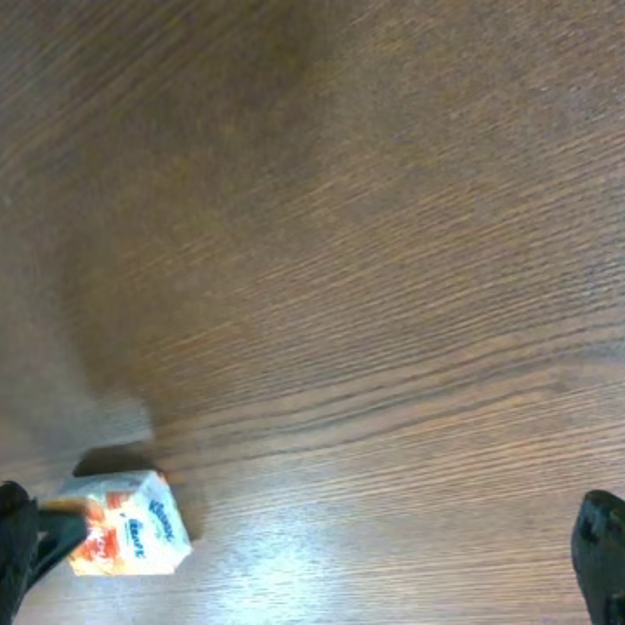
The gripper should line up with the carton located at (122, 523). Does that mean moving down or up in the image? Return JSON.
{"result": "down"}
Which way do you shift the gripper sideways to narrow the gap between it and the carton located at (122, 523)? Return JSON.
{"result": "left"}
